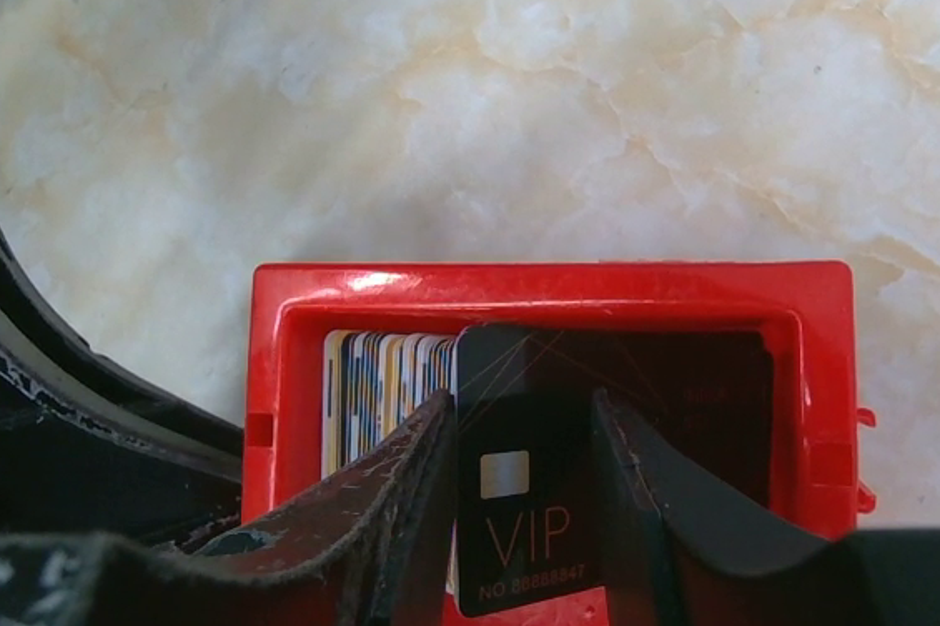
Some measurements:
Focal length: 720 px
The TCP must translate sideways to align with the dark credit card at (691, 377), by 0.03 metres right.
